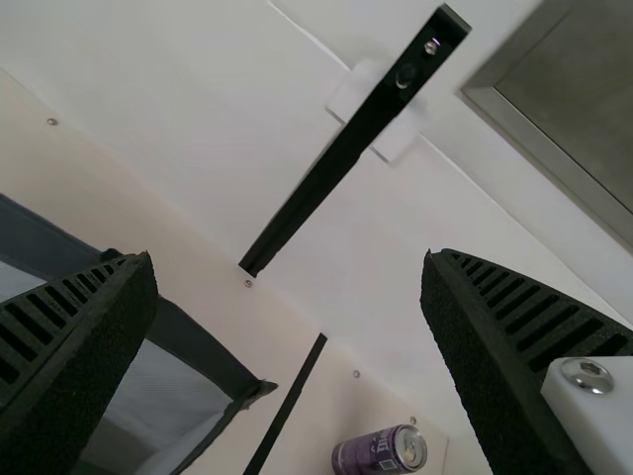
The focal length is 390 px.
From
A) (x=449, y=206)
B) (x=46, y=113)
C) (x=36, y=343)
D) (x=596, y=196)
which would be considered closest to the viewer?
(x=36, y=343)

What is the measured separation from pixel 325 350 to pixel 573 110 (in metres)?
0.526

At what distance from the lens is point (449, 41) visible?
14.94 inches

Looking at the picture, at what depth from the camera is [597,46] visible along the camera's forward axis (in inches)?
17.64

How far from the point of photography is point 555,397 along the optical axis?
0.060 meters

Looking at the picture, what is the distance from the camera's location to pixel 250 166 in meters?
0.564

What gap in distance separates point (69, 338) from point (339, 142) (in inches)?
17.07

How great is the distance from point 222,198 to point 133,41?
0.821 feet

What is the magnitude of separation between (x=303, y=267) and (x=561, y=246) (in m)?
0.421

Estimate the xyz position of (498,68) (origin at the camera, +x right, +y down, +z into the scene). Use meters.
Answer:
(0.239, -0.221, 0.505)

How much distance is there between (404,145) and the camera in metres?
0.446

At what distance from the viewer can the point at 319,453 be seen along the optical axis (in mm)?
592

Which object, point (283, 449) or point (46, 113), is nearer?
point (283, 449)

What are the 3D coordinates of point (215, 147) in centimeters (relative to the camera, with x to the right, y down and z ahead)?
(-15.1, -13.2, 57.4)

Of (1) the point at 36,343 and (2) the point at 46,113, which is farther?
(2) the point at 46,113

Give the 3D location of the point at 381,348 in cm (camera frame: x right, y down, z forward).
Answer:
(11.1, 19.4, 67.5)

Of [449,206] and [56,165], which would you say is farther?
[56,165]

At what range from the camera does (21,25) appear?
1.979 ft

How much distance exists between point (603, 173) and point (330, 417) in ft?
1.788

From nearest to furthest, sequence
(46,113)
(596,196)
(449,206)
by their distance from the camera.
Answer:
1. (449,206)
2. (596,196)
3. (46,113)

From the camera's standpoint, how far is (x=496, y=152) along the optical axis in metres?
0.583

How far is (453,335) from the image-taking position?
0.304 feet

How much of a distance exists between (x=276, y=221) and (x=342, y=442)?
36.3cm
